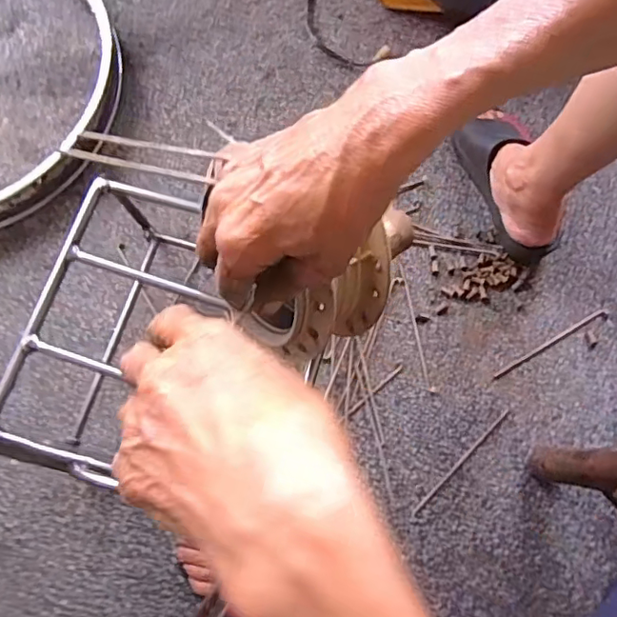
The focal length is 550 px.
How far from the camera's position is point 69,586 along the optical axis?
1.938 feet

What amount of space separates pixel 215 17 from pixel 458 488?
0.724 m

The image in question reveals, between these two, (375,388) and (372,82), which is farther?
(375,388)

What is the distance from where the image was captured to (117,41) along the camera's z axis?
0.778m

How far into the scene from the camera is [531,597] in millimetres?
608

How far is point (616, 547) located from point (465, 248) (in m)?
0.391

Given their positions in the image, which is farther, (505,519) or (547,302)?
(547,302)

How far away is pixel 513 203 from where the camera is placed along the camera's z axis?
62.4cm

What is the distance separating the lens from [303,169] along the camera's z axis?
24.1 cm

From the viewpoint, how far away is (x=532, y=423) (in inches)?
25.89

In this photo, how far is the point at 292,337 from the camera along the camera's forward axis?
380 mm

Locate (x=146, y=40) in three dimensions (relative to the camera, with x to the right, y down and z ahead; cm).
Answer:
(-23.3, -38.4, 78.4)

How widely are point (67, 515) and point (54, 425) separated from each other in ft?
0.334

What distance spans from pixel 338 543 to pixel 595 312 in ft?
2.137

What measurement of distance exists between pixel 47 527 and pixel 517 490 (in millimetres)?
536

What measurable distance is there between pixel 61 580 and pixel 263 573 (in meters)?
0.550

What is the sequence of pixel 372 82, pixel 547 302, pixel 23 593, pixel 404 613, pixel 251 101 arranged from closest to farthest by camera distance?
pixel 404 613 → pixel 372 82 → pixel 23 593 → pixel 547 302 → pixel 251 101

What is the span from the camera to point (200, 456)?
0.183m

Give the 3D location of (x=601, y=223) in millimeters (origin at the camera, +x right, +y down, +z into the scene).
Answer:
(390, -113, 728)

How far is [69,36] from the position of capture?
2.564 feet

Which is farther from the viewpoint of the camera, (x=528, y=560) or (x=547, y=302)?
(x=547, y=302)

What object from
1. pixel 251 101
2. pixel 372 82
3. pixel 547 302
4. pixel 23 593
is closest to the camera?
pixel 372 82

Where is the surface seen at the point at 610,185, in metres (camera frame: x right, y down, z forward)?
(0.412, -0.168, 0.746)
